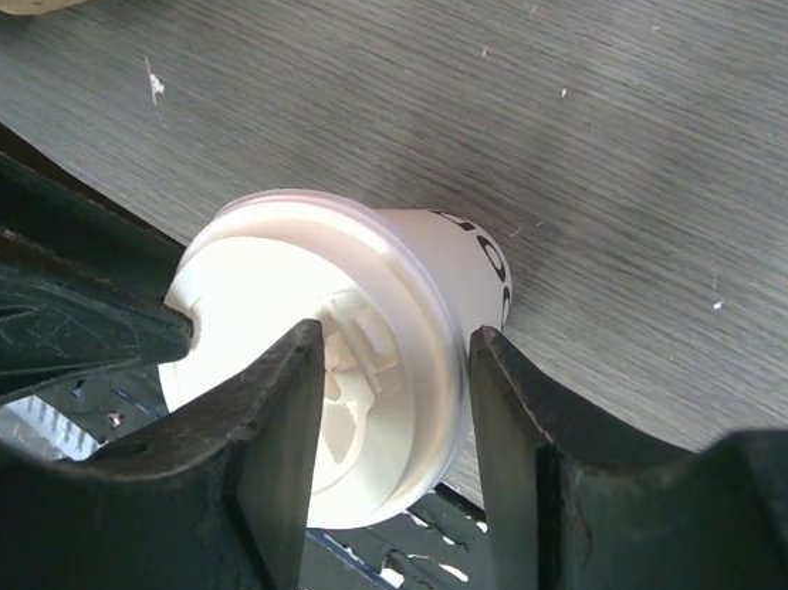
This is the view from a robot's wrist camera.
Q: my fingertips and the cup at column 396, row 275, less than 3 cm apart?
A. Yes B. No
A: A
